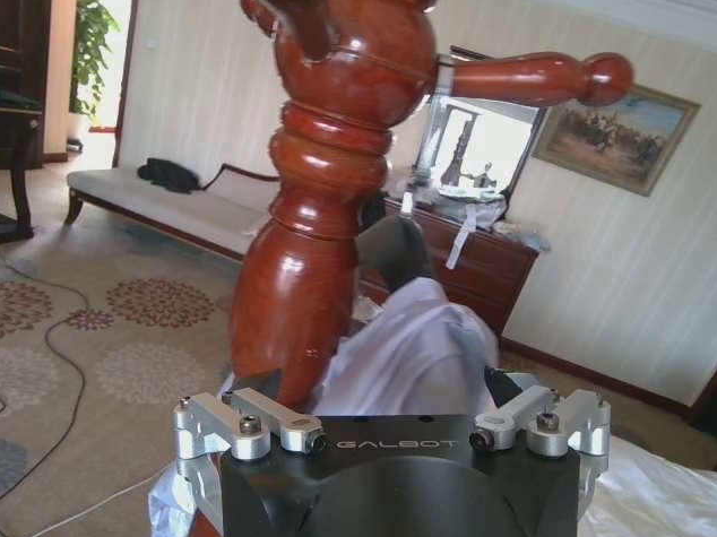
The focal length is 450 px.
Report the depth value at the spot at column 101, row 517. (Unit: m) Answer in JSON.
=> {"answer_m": 1.34}
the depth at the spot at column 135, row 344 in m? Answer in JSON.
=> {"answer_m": 2.15}
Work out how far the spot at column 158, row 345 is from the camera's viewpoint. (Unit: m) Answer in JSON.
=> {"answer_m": 2.20}
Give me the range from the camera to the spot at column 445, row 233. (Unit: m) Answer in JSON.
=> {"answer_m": 2.86}
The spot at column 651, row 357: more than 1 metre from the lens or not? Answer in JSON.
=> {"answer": true}
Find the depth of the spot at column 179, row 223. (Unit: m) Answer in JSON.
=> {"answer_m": 2.95}
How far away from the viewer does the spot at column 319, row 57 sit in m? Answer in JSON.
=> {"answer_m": 0.22}
